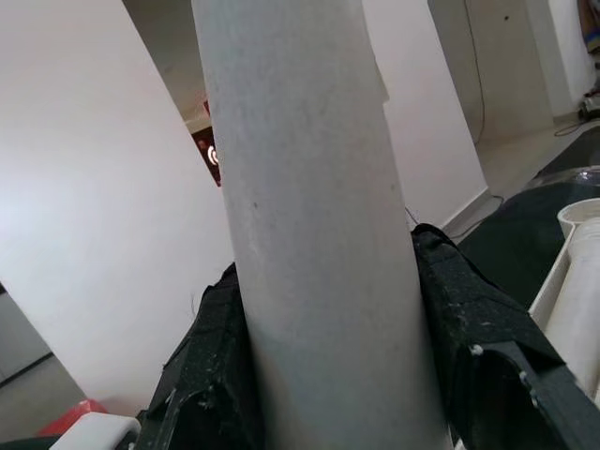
Q: Report the depth value at the leg at pixel 309,234. (Unit: centimetres) Leave out the unit.
A: 6.3
Q: Give the depth of the point at 327,313 relative to the camera. (Unit: centimetres) Leave out the unit.
A: 6.4
Q: Tell me the distance from the viewpoint to the point at 352,301. (Unit: centimetres) Leave out the unit.
A: 6.4
Q: Q: distance between the leg at pixel 309,234 and the point at 263,316 in centimetres? Leave out the unit.
A: 1.7
Q: Let me know the depth of the point at 265,382. (Unit: centimetres) Leave out the unit.
A: 7.0
Q: How much distance separates the camera from the point at 247,97 in centimetres? Leave out the unit.
A: 6.4
Q: The point at 265,382 to the point at 352,301, how far in centimetres? Leave out the unit.
A: 2.3
Q: Quick one: depth of the point at 256,418 in centimetres? Leave out the unit.
A: 6.7
